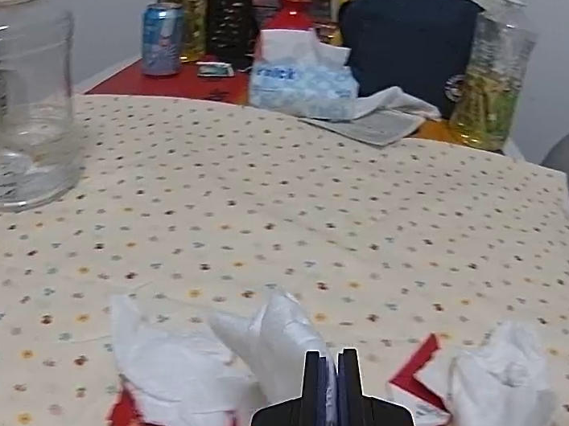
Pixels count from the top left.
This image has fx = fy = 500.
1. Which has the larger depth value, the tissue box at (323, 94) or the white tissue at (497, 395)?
the tissue box
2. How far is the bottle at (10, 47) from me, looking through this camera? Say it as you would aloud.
thirty-one centimetres
